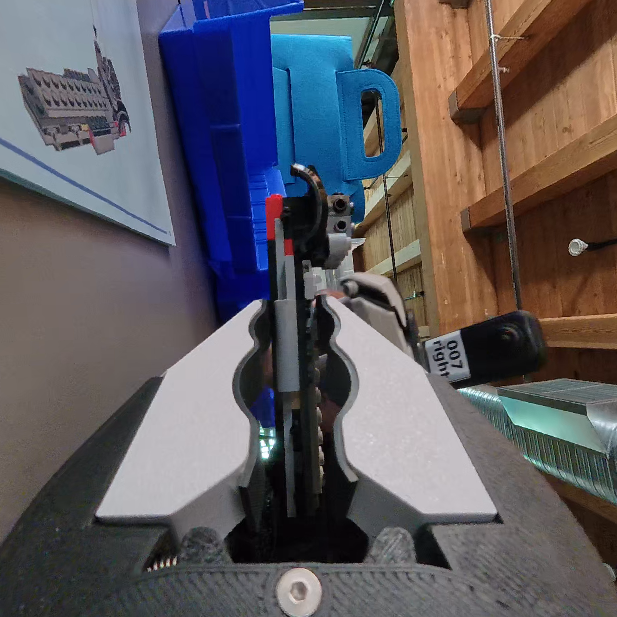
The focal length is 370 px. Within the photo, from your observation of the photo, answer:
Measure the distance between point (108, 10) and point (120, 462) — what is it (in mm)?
176

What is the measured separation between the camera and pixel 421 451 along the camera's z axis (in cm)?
7.3

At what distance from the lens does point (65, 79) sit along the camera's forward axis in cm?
10.6

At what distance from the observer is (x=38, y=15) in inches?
3.79

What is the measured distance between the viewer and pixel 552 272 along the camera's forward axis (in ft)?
11.014

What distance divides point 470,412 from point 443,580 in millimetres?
41

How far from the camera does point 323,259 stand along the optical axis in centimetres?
14.3

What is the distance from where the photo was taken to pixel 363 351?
0.336 ft

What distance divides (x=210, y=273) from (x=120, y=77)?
0.271 meters

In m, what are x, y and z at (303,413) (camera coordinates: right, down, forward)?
(-0.002, 0.039, 0.132)

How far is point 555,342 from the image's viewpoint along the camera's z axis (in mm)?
2964

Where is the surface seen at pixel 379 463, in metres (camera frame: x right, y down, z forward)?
(0.014, 0.030, 0.070)

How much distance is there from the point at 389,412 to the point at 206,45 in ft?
0.942

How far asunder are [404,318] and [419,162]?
4467 mm

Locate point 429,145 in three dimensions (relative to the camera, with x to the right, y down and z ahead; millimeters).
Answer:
(1301, -1711, 4237)

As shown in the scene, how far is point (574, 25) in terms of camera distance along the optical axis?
10.070ft

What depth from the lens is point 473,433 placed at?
0.077m
